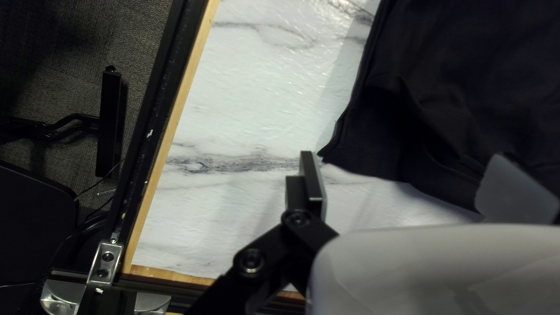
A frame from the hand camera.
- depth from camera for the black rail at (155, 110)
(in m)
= 0.238
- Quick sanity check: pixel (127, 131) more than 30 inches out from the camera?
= yes
